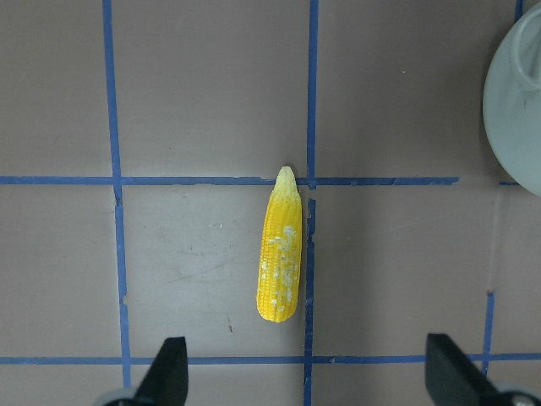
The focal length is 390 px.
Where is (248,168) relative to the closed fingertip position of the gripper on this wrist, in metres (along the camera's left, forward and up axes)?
(0.043, 0.322, 0.102)

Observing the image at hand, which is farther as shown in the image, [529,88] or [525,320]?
[525,320]

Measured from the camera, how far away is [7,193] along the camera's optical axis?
0.48 meters

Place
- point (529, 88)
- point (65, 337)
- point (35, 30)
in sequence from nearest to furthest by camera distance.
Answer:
1. point (529, 88)
2. point (35, 30)
3. point (65, 337)

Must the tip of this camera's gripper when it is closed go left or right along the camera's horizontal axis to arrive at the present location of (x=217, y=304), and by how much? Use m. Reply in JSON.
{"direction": "left", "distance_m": 0.084}

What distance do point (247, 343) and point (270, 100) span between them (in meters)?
0.31

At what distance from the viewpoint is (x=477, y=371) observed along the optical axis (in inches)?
4.59

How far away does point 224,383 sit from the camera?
0.52 meters

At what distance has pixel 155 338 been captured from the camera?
1.681ft

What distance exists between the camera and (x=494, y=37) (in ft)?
1.52

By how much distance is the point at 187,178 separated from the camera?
481 millimetres

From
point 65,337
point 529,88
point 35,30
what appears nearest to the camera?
point 529,88

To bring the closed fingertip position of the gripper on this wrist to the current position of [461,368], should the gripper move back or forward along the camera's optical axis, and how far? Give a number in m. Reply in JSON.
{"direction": "back", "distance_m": 0.042}

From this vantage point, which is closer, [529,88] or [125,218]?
[529,88]

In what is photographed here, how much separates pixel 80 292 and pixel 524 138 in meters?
0.54

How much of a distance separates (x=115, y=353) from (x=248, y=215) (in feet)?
0.83

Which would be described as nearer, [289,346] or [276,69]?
[276,69]

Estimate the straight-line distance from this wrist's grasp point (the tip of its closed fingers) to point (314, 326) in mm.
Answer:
372

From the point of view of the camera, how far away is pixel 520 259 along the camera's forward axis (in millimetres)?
508

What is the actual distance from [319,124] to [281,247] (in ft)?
0.51

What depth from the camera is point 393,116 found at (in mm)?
476

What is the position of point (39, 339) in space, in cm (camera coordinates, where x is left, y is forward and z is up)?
(30.4, 50.8, -17.6)

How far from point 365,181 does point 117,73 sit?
1.063 ft

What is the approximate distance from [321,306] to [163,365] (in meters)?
0.41

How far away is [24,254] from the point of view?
1.609 feet

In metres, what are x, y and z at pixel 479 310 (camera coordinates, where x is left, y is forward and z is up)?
(-0.273, 0.517, -0.140)

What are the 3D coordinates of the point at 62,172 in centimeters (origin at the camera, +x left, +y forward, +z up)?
(25.5, 47.6, 3.9)
